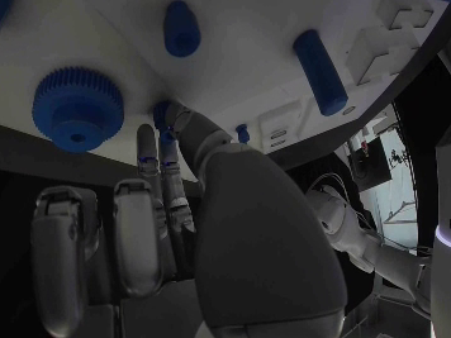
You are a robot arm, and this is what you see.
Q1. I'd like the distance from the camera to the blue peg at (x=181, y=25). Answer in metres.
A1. About 0.046 metres from the camera.

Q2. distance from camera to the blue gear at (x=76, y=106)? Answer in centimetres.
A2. 7.4 centimetres or so.

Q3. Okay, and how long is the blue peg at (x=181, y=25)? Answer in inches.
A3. Around 0.7 inches, longest side.

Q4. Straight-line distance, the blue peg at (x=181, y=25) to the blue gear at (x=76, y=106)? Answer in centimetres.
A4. Around 6.9 centimetres, point to point.

